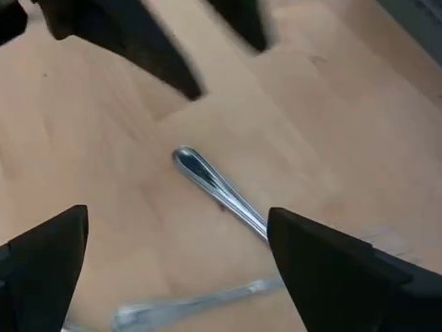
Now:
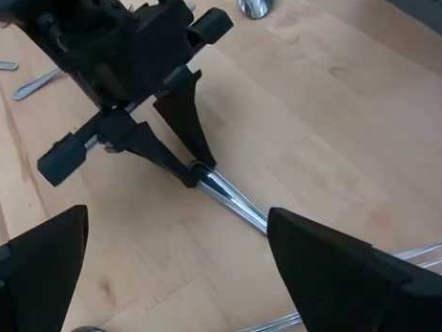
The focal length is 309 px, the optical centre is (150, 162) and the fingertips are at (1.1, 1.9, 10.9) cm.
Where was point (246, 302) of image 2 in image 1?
[194, 273]
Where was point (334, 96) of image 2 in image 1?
[310, 86]
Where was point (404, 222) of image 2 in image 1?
[352, 212]
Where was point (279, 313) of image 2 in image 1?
[224, 286]
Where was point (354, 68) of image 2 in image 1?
[334, 61]
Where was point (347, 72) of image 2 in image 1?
[326, 63]
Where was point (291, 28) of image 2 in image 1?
[283, 9]
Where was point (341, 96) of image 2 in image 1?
[316, 87]
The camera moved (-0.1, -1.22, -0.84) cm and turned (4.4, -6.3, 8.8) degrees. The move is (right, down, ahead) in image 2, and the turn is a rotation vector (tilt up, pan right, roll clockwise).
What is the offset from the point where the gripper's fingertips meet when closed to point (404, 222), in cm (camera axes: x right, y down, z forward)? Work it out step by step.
In image 1: (352, 212)
Lens distortion: small
With the camera's turn undone = (352, 212) rotated by (-4.4, 6.3, -8.8) degrees = (415, 204)
Disparity in y = 204 - 222 = -18 px
Pixels from centre = 204 - 162 = 42 px
Depth = (focal length * move down - pixels from centre * move ahead) / disparity = (309 * (-1.22) - 42 * (-0.84)) / (-18) = (-376.98 - (-35.28)) / (-18) = -341.7 / (-18) = 19.0 cm
Right of the camera ≈ 15.8 cm
Down from the camera ≈ 3.7 cm
From the fingertips = (right, down, depth) - fingertips = (15.8, 3.7, 19.0) - (1.1, 1.9, 10.9) = (14.7, 1.8, 8.1) cm
Is that point where the fingertips would close? no
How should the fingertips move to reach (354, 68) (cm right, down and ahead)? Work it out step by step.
In image 1: (334, 61)
Lens distortion: small
With the camera's turn undone = (334, 61) rotated by (-4.4, 6.3, -8.8) degrees = (360, 50)
Disparity in y = 50 - 68 = -18 px
Pixels from centre = 50 - 162 = -112 px
Depth = (focal length * move down - pixels from centre * move ahead) / disparity = (309 * (-1.22) - (-112) * (-0.84)) / (-18) = (-376.98 - 94.08) / (-18) = -471.06 / (-18) = 26.2 cm
Right of the camera ≈ 17.5 cm
Down from the camera ≈ -8.1 cm
From the fingertips = (right, down, depth) - fingertips = (17.5, -8.1, 26.2) - (1.1, 1.9, 10.9) = (16.4, -10.0, 15.3) cm
Is that point where the fingertips would close? no
